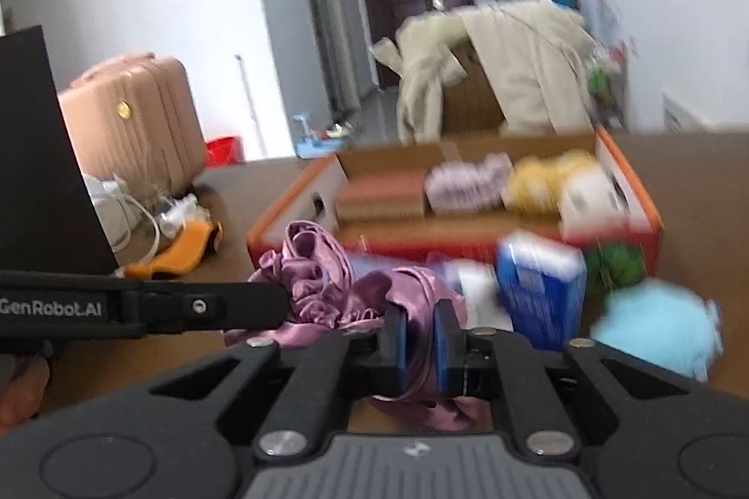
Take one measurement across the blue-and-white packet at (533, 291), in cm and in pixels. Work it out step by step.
Actual size: about 5.6 cm
Opposite edges: (497, 288), (584, 296)
Size in the image = sqrt((584 - 497)^2 + (296 - 288)^2) = 87 px
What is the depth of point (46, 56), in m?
0.350
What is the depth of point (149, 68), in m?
0.582
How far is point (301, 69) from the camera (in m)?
3.044
